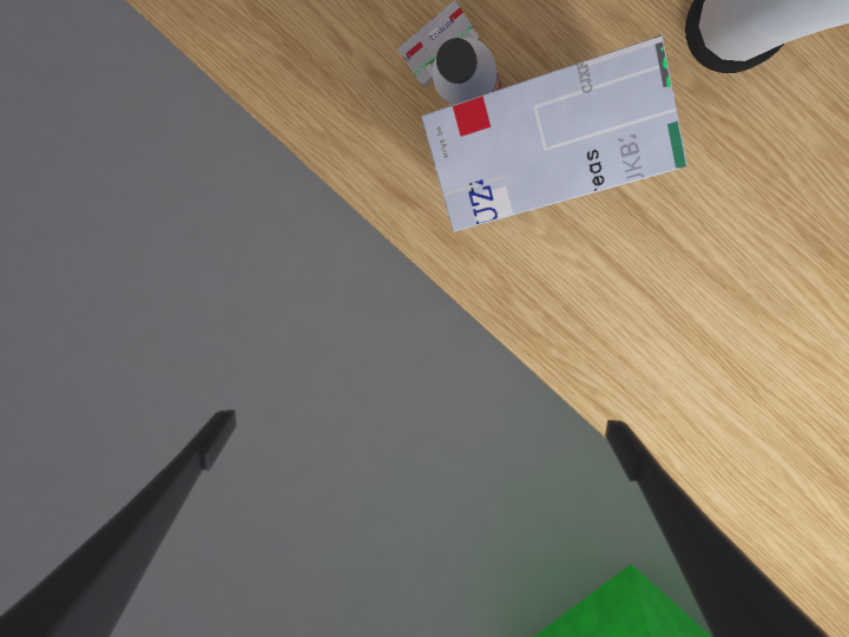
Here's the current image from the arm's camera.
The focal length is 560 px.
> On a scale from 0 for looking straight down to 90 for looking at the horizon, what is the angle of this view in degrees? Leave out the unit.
18
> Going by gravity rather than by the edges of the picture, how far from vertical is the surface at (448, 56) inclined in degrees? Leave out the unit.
90
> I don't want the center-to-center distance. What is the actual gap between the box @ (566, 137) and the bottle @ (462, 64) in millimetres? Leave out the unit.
10
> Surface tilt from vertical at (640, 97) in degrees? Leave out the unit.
90
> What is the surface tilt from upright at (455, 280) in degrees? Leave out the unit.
90
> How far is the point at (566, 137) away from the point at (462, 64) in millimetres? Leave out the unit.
106
